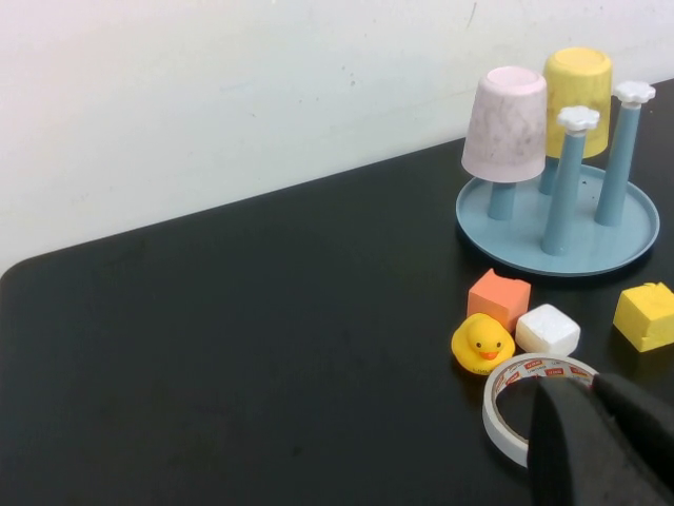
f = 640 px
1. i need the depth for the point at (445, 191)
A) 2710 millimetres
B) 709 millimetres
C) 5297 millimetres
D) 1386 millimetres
B) 709 millimetres
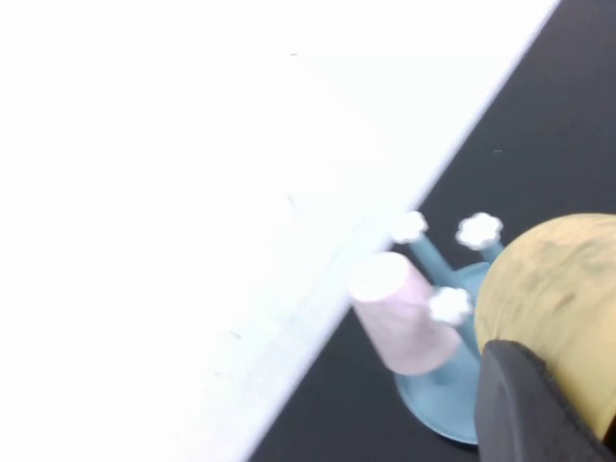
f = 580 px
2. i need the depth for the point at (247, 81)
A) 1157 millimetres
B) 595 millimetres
B) 595 millimetres
